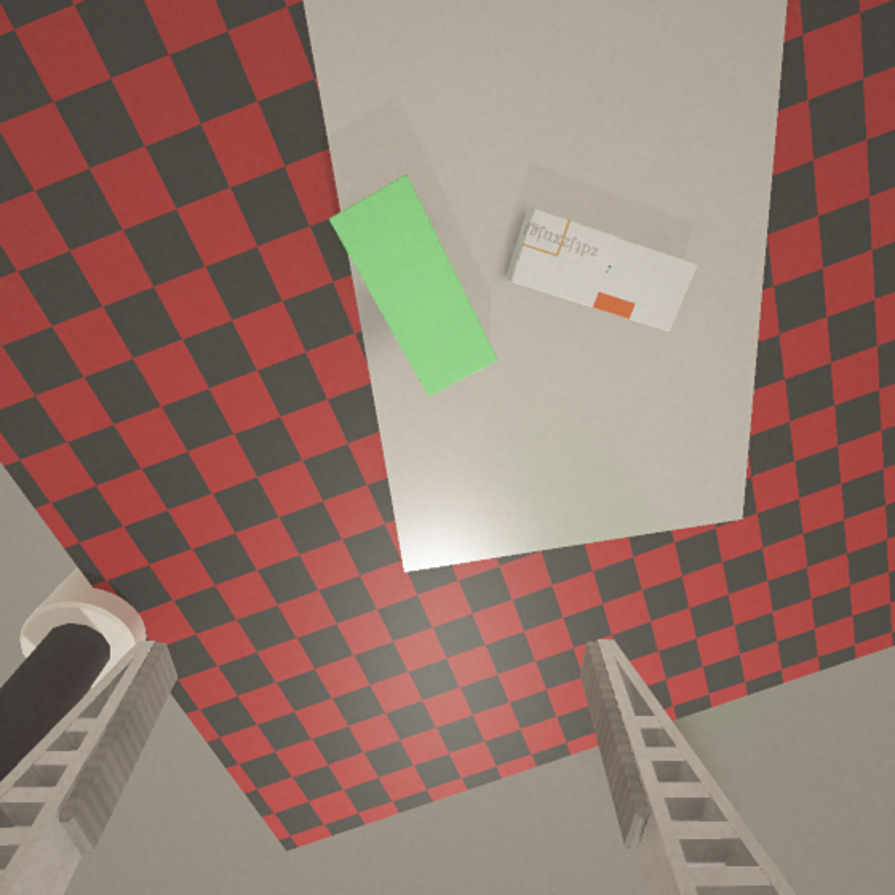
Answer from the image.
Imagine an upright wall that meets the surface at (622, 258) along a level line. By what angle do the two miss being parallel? 90 deg
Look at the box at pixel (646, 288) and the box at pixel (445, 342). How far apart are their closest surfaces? 3.2 cm
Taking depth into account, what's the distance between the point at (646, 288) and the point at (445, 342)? 14.9 cm
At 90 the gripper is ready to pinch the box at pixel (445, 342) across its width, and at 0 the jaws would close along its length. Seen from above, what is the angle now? 62 deg
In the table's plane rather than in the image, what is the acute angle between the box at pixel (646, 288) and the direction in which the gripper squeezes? 16 deg
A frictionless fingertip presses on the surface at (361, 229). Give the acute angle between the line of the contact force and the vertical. 0 deg
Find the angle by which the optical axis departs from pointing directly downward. 22 deg
